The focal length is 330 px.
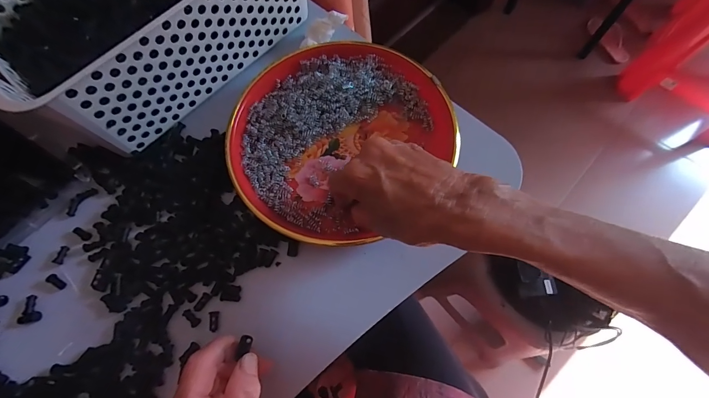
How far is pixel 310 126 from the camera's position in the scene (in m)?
0.336

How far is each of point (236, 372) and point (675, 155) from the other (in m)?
1.726

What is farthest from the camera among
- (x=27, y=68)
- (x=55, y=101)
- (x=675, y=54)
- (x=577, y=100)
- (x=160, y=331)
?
(x=577, y=100)

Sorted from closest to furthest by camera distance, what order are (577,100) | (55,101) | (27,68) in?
1. (55,101)
2. (27,68)
3. (577,100)

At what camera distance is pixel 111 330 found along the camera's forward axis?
11.12 inches

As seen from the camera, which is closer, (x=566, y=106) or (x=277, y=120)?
(x=277, y=120)

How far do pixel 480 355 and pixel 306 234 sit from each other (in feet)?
2.712

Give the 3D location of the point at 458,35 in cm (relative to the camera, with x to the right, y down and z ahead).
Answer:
(47.1, -74.3, 149.3)

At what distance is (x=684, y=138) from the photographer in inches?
56.97

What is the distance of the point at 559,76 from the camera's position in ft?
5.004

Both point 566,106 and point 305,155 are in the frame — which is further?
point 566,106

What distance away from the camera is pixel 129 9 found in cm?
32.3

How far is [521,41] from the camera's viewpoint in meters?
1.516

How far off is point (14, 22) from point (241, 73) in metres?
0.215

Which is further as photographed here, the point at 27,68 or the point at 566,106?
the point at 566,106

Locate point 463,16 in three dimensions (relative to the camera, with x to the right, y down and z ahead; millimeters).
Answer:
(478, -800, 1444)

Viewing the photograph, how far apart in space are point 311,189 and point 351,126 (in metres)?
0.079

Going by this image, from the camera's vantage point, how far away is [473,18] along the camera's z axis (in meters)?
1.455

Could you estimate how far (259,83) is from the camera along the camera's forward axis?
34.3cm

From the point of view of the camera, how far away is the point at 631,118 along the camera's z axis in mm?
1314

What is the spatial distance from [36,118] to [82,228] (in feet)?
0.348

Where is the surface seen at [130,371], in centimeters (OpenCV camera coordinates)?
(-18.4, 14.2, 27.1)

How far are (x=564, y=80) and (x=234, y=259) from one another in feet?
5.682
